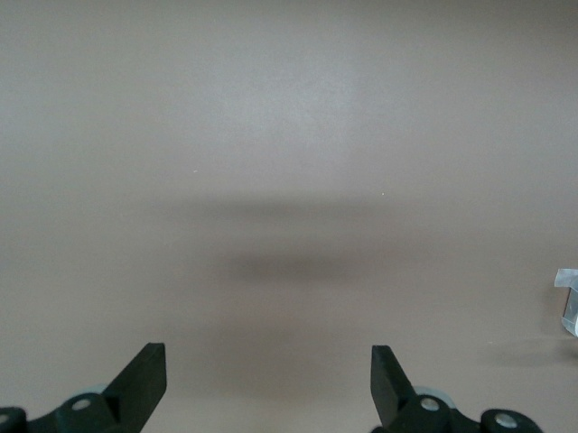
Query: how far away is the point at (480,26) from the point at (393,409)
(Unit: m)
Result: ~0.532 meters
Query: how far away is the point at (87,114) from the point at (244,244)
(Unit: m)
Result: ~0.291 meters
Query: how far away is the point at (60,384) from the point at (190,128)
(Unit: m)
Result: ~0.479 meters
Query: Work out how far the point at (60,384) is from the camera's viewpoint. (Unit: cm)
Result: ~57.9 centimeters
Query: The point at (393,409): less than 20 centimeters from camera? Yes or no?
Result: yes
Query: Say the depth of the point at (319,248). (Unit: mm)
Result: ~534 millimeters
